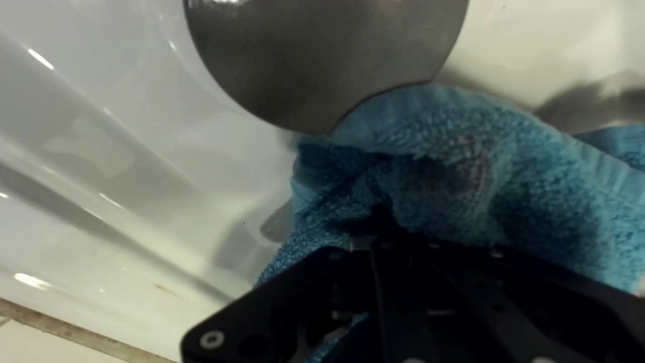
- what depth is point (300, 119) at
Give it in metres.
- 0.121 metres.
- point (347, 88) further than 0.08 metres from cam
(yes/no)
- Yes.
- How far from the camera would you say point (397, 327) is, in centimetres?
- 8.0 centimetres.
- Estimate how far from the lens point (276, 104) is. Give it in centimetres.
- 11.6 centimetres.
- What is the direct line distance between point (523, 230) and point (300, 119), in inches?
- 3.2 inches.
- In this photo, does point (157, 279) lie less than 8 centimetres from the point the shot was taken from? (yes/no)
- No.
